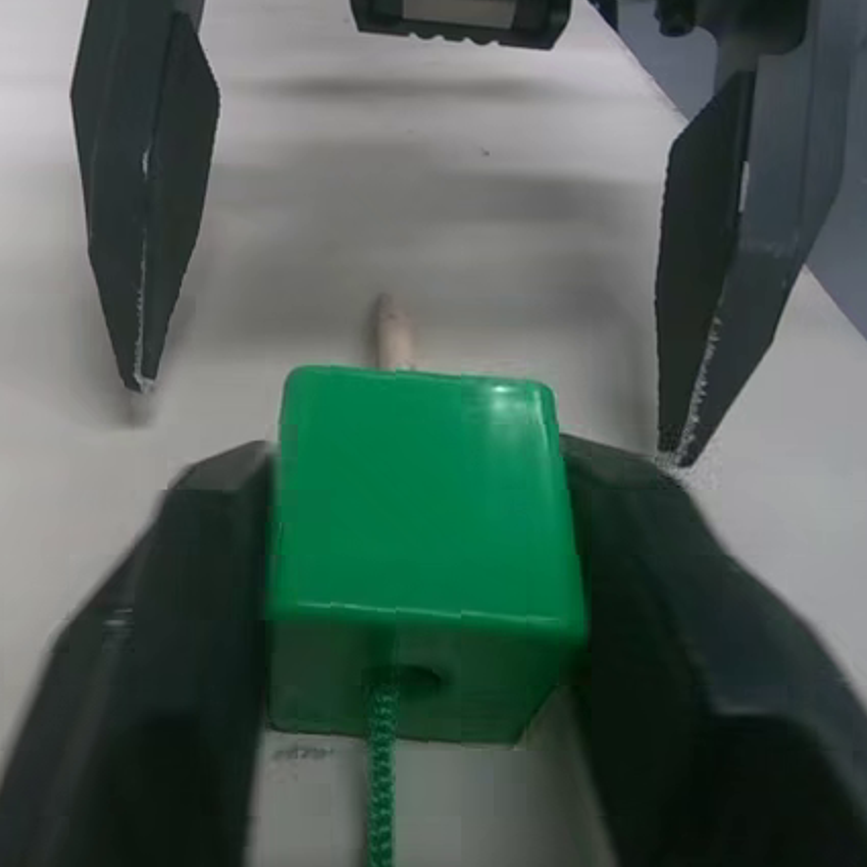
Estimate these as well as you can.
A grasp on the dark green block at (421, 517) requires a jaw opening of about 2.8 cm.
